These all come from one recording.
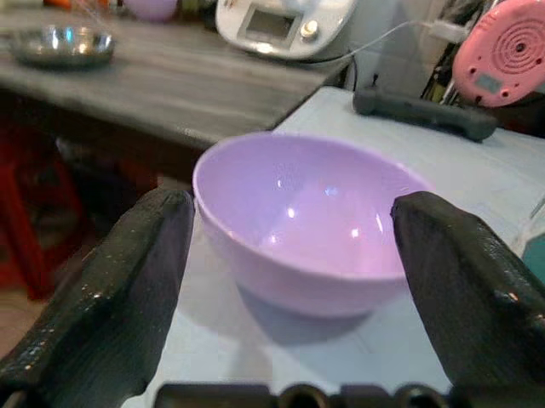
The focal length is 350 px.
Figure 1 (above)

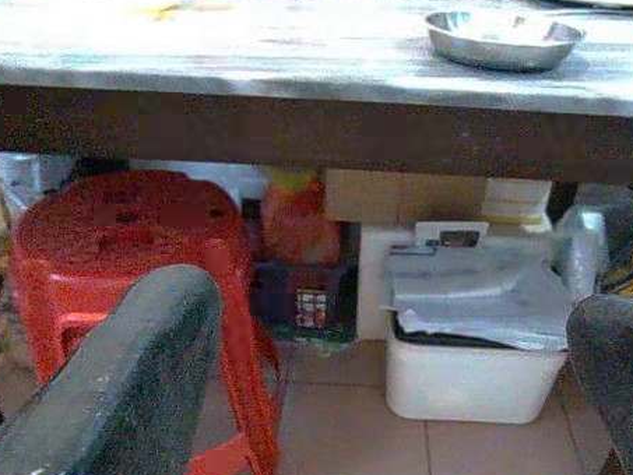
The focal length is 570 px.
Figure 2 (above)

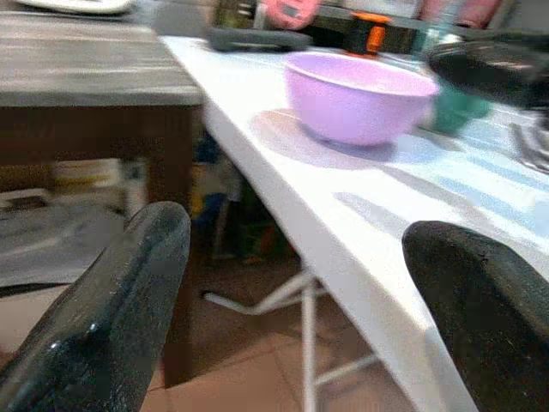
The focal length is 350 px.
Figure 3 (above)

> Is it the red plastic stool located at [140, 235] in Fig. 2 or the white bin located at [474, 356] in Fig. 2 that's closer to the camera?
the red plastic stool
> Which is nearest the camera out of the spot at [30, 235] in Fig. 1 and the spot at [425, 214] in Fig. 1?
the spot at [425, 214] in Fig. 1
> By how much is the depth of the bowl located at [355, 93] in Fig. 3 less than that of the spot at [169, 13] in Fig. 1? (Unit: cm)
64.4 cm
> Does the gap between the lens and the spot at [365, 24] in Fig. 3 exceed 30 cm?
yep
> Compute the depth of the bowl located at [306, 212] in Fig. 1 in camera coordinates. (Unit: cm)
approximately 25.1 cm
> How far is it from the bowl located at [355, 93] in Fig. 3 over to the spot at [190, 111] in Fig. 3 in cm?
approximately 23.4 cm
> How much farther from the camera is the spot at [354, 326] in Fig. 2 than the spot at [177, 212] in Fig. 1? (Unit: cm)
118.1 cm
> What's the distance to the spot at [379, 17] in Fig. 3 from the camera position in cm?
approximately 75.4 cm
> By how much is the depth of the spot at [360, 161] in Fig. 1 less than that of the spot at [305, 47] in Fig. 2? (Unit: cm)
33.1 cm
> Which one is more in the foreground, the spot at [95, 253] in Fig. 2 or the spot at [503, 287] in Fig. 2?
the spot at [95, 253] in Fig. 2
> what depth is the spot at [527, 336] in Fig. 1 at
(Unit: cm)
approximately 5.5 cm
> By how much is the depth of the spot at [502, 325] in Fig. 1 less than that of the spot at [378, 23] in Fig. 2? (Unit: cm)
62.6 cm
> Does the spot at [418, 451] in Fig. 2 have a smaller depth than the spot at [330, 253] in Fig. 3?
nope
